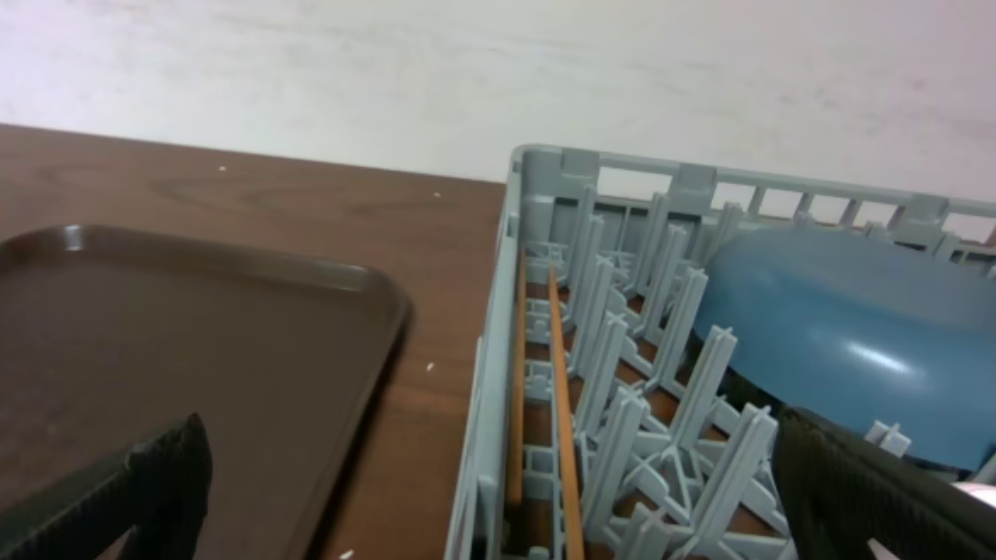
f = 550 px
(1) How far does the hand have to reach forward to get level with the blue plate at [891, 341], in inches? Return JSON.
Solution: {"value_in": 5.5}
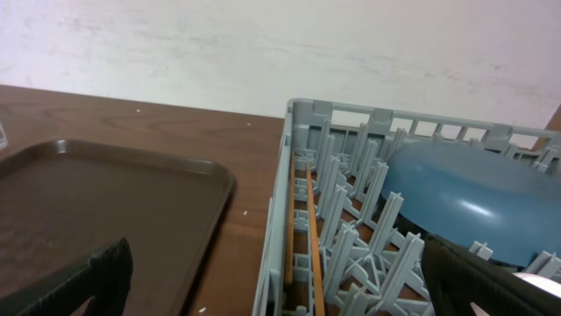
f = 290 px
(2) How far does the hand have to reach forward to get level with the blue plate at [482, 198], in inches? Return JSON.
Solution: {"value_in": 5.6}
